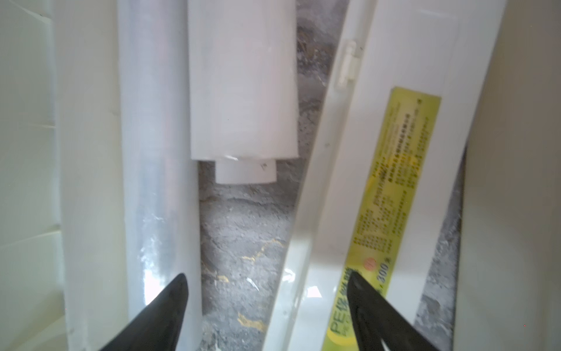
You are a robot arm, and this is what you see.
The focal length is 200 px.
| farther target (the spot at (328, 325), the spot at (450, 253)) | the spot at (450, 253) |
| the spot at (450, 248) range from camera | 155 millimetres |
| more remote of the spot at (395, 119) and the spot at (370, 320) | the spot at (395, 119) |
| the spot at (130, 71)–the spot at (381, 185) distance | 162 millimetres |
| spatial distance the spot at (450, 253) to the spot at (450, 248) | 4 millimetres |
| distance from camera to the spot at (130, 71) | 111 millimetres |
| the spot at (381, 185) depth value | 124 millimetres |
